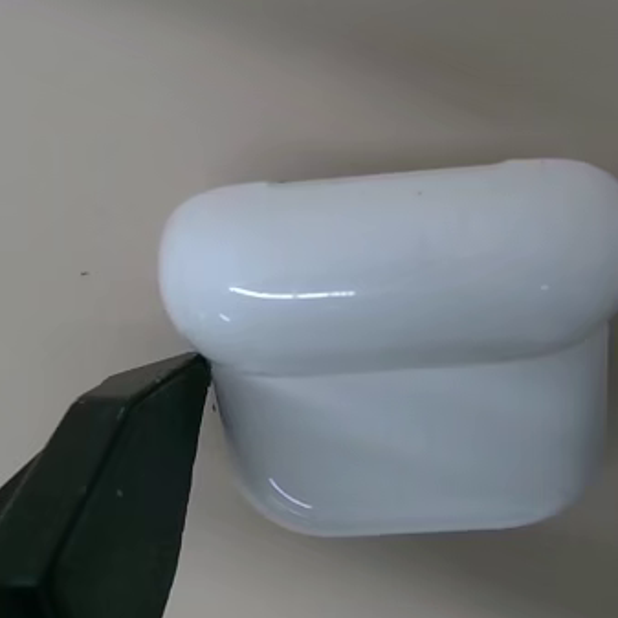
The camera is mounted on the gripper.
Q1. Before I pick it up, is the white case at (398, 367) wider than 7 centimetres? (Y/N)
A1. N

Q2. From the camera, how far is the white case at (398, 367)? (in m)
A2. Depth: 0.083 metres.

